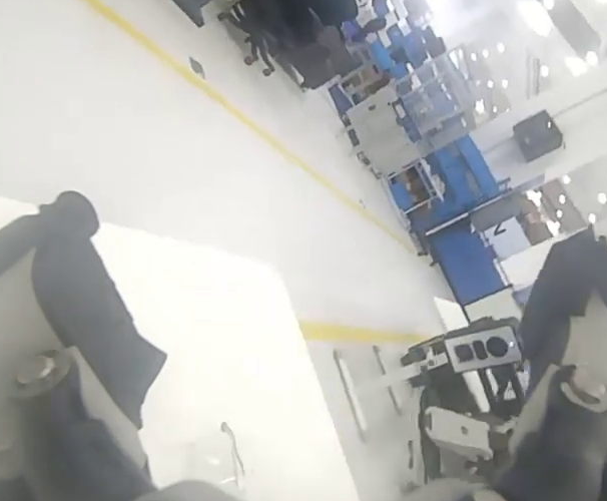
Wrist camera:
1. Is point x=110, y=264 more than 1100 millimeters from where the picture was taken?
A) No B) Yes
A) No
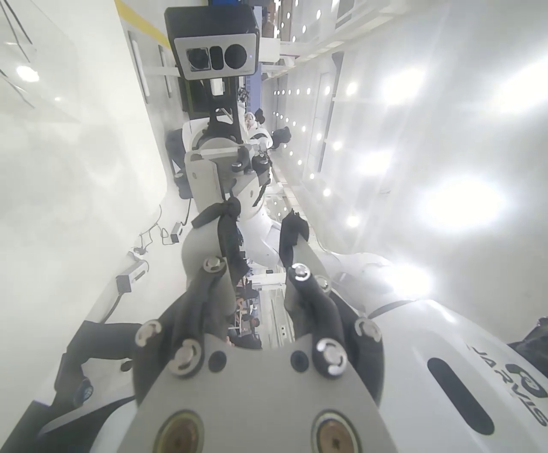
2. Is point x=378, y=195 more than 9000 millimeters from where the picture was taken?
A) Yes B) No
B) No
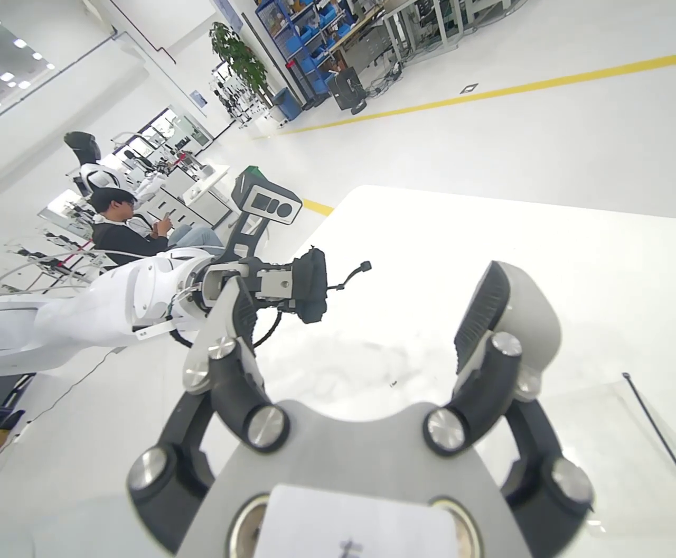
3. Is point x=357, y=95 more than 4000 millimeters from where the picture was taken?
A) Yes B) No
B) No
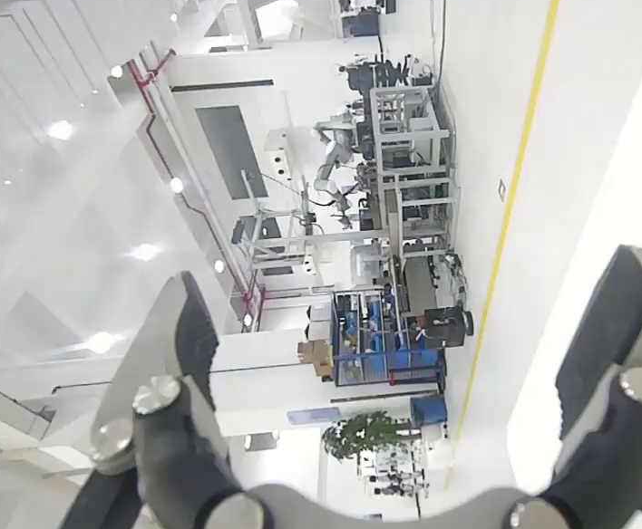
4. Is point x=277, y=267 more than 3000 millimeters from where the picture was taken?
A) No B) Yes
B) Yes
